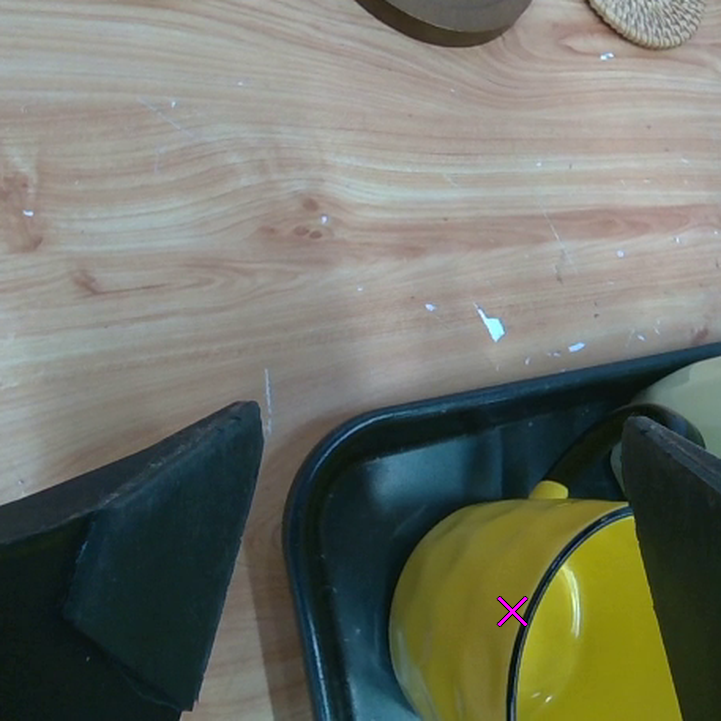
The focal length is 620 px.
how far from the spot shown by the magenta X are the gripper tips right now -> about 4.8 cm
